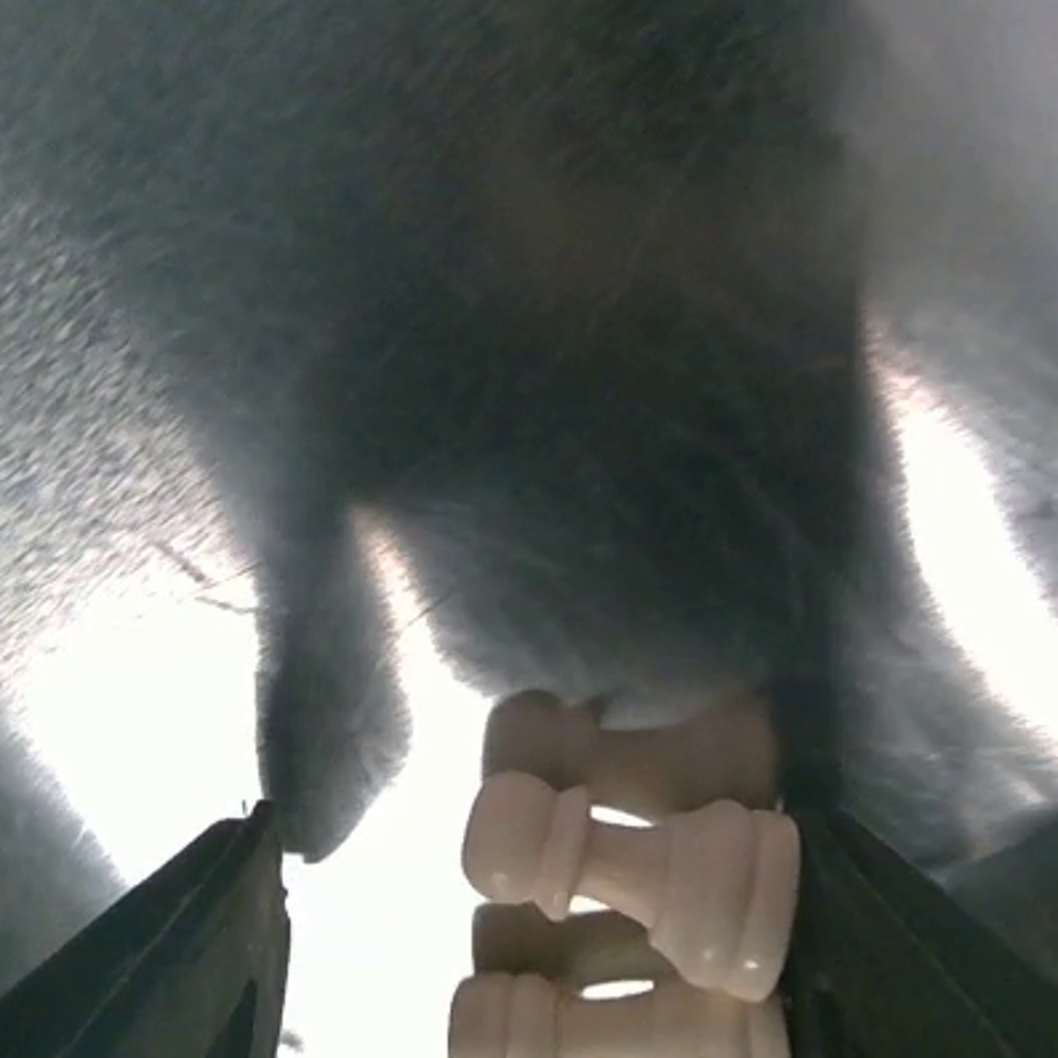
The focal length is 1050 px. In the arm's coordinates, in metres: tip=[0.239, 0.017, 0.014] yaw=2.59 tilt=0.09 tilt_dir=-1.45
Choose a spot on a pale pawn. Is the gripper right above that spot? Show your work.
Pale pawn: at (707, 875)
Spot straight below the gripper: (533, 867)
Gap right in the picture: about 0.015 m
Gap up in the picture: about 0.004 m
Picture right, in the arm's axes = (cos(yaw), sin(yaw)) = (cos(2.59), sin(2.59)) = (-0.852, 0.524)
Picture up, in the arm's axes = (-sin(yaw), cos(yaw)) = (-0.524, -0.852)
Move = gap right * picture right + gap up * picture up = 0.015 * (-0.852, 0.524) + 0.004 * (-0.524, -0.852) = (-0.015, 0.004) m
Target = tip + move = (0.239, 0.017) + (-0.015, 0.004) = (0.224, 0.021) m
Distance to move = sqrt((-0.015)^2 + 0.004^2) = 0.016 m
Lined up (within 0.02 m)? 0.016 < 0.02, so yes
